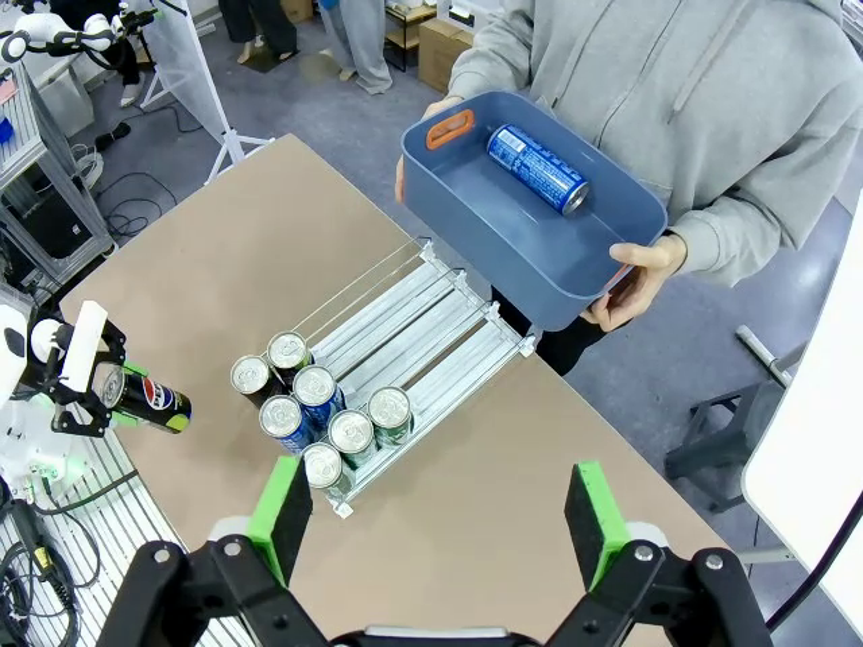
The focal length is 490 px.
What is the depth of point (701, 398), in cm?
166.8
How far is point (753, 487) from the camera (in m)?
0.664
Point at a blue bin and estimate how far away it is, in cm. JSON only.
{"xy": [564, 255], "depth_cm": 57.3}
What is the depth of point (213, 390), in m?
0.702
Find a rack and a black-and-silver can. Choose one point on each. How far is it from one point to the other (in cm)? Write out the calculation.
Rack: at (409, 326), depth ≈ 74.9 cm
Black-and-silver can: at (352, 432), depth ≈ 54.5 cm
Offset in the image plane ≈ 13.7 cm
Depth offset = 74.9 − 54.5 = 20.4 cm
Distance = √(offset in the image plane² + depth offset²) = √(13.7² + 20.4²) = 24.6 cm
